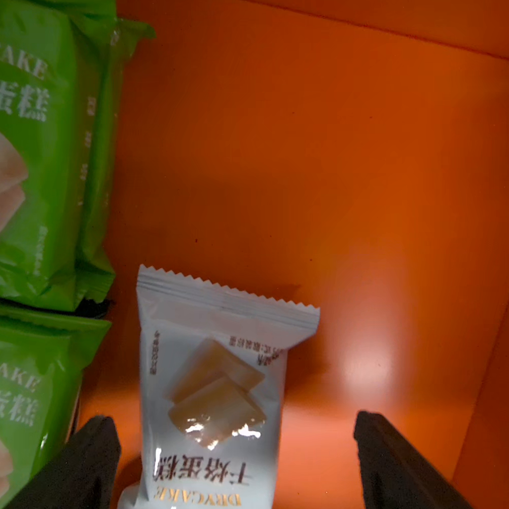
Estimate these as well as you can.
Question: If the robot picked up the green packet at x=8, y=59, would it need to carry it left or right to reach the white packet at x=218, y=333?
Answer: right

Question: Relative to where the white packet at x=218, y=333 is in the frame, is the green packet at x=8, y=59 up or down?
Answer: up

